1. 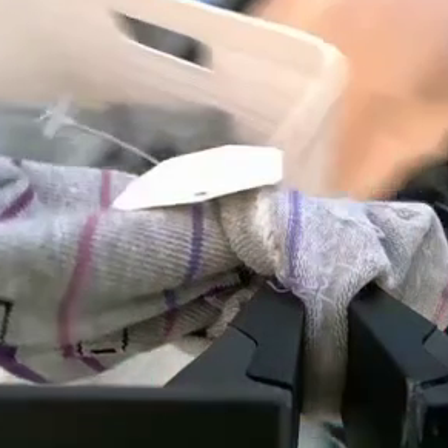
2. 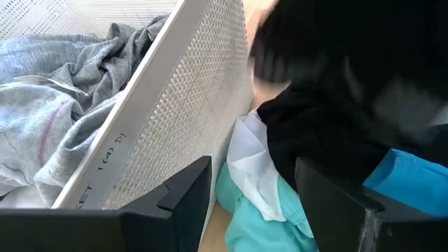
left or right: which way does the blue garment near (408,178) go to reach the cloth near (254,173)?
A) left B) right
A)

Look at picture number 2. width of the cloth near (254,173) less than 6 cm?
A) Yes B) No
A)

